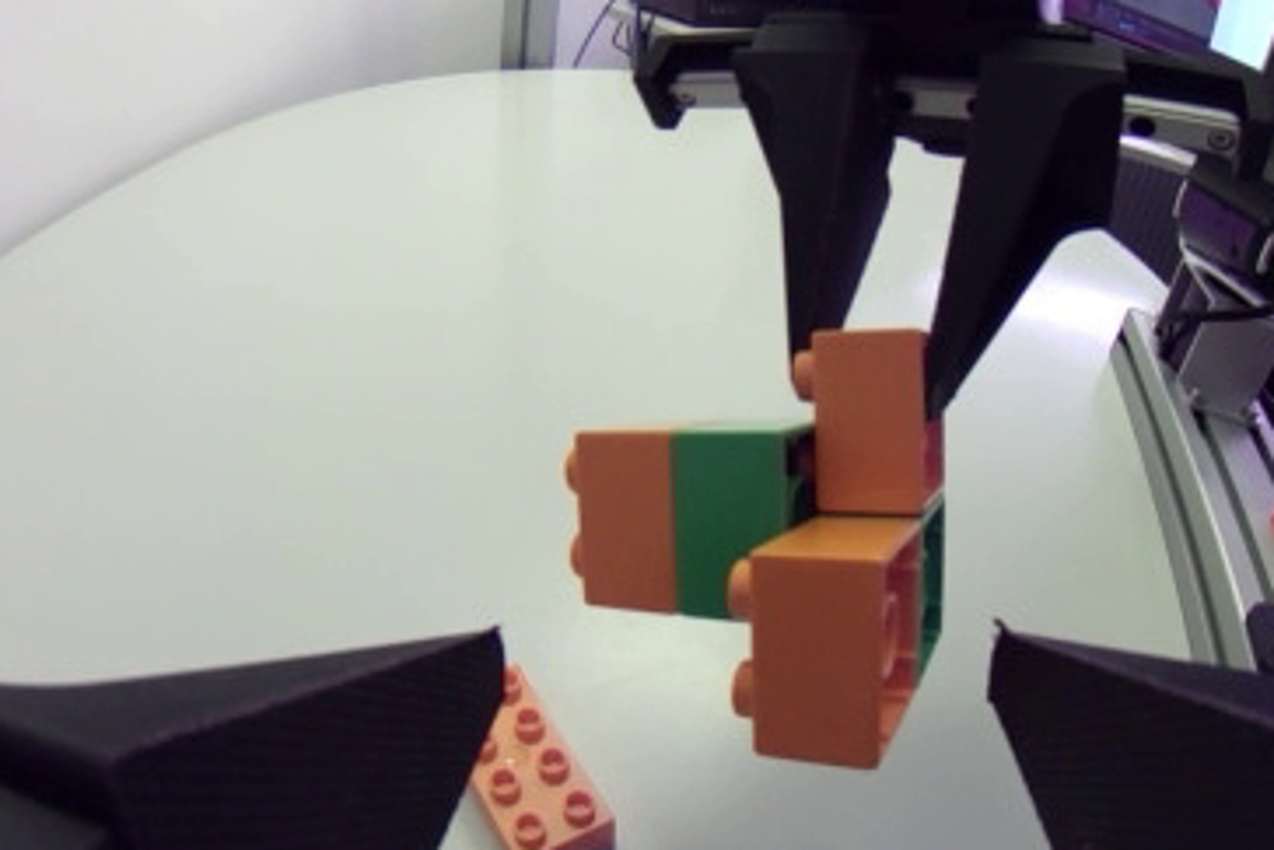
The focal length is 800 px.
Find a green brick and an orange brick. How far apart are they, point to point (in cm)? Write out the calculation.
Green brick: at (736, 463), depth ~ 13.3 cm
Orange brick: at (537, 795), depth ~ 20.6 cm
Gap across the image ~ 11.3 cm
Depth gap = 20.6 - 13.3 = 7.3 cm
Total distance = sqrt(gap across the image**2 + depth gap**2) = sqrt(11.3**2 + 7.3**2) = 13.5 cm
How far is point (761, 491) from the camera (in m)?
0.132
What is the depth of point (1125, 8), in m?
1.418
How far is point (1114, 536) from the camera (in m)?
0.360
